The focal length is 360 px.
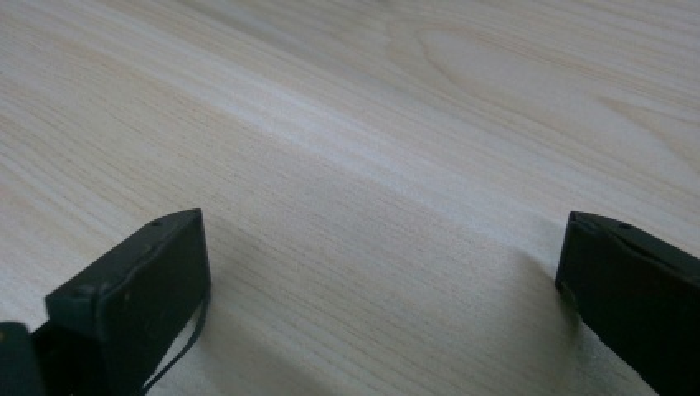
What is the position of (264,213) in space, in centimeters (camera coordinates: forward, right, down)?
(10.7, -2.5, 0.5)

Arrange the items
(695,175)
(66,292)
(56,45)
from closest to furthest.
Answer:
(66,292) < (695,175) < (56,45)

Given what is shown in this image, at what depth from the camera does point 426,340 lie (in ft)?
0.298

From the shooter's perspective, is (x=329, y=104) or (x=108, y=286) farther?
(x=329, y=104)

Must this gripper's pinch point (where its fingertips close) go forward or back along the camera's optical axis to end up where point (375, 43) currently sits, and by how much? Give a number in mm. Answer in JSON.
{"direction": "forward", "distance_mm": 28}

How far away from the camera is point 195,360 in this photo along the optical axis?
89mm

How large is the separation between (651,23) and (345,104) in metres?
0.131

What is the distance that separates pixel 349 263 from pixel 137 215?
2.56 inches

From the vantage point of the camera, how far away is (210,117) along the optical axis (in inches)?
4.87

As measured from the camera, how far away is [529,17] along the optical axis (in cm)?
14.7

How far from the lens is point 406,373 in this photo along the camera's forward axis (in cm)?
8.8

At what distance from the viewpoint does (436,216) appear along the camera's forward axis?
10.6cm

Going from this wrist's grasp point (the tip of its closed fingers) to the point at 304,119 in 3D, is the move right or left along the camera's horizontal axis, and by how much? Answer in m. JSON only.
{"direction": "left", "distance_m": 0.024}

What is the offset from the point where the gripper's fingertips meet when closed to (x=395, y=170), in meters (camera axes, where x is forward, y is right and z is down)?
(0.001, 0.006, -0.015)

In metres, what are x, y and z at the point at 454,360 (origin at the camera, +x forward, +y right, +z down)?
(0.089, 0.026, 0.041)

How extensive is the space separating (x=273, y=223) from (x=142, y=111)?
66 mm

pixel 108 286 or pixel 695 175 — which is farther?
pixel 695 175

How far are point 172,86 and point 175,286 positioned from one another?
89 mm

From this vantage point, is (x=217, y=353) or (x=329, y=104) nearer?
(x=217, y=353)

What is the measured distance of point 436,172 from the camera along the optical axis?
11.4cm

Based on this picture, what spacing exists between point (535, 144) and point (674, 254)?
0.206ft

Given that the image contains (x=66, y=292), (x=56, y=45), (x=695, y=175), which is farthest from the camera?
(x=56, y=45)

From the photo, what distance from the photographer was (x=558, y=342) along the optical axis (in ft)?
0.297

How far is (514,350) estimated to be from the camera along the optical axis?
90 millimetres

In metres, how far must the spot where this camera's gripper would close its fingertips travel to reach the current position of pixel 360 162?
0.019

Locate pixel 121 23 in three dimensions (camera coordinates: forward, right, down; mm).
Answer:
(146, -94, -71)

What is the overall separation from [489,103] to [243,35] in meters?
0.098
